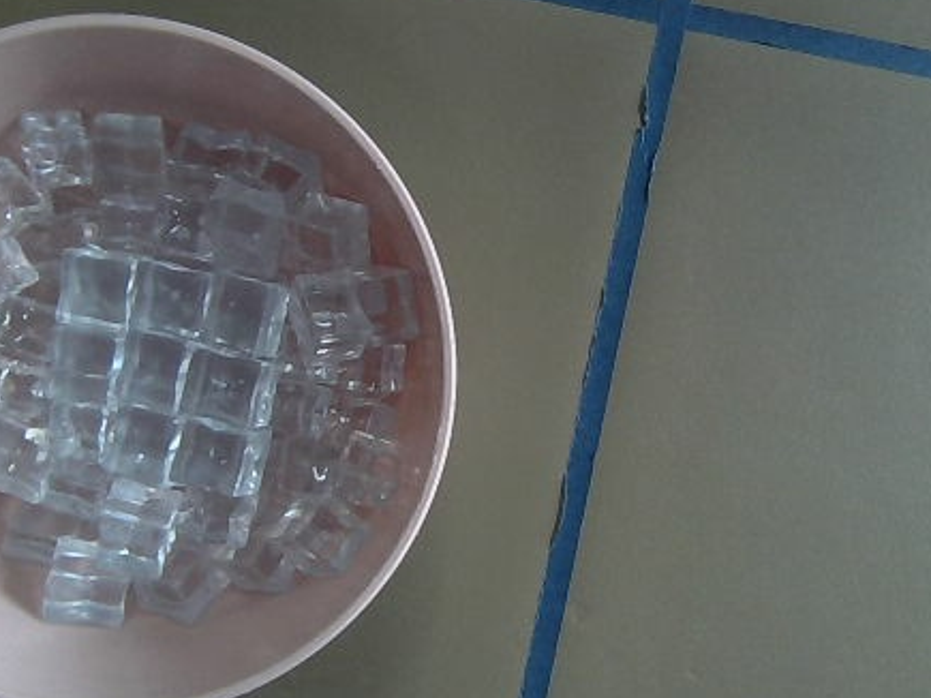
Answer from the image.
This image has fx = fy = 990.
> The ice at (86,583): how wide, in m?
Probably around 0.025 m.
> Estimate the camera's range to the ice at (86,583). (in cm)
I'd estimate 32.8 cm.
